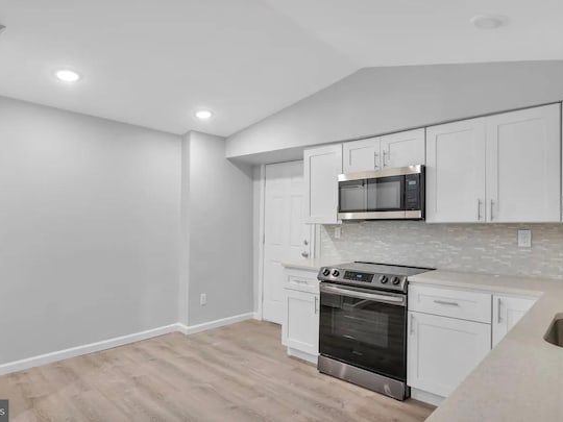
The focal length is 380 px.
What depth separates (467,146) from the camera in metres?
2.80

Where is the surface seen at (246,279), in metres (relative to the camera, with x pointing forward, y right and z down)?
(4.89, -0.45, 0.88)

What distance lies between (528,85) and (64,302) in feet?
13.4

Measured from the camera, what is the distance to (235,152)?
450cm

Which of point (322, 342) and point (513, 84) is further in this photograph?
point (322, 342)

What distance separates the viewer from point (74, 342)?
354 cm

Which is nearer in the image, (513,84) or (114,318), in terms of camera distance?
(513,84)

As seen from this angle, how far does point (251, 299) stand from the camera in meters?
4.95

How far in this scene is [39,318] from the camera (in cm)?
331

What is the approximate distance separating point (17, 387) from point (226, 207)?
2.62m

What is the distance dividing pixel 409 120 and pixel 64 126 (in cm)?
305

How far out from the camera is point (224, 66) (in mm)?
3078

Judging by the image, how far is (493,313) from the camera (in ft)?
7.85

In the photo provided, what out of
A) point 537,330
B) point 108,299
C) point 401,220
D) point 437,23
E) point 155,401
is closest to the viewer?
point 537,330

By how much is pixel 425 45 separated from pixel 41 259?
11.6ft

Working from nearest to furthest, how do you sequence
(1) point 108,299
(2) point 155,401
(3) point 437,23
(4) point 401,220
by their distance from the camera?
(3) point 437,23, (2) point 155,401, (4) point 401,220, (1) point 108,299

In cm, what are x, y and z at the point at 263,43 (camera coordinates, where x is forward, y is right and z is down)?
(281, -14, -124)

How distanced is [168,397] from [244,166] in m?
2.88

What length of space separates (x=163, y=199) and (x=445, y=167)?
9.51 feet

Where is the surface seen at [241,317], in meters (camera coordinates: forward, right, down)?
(4.81, -0.51, 1.34)

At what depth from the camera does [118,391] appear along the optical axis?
284 centimetres

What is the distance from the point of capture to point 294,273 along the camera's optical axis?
3.53 metres

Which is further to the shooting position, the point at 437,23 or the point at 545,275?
the point at 545,275
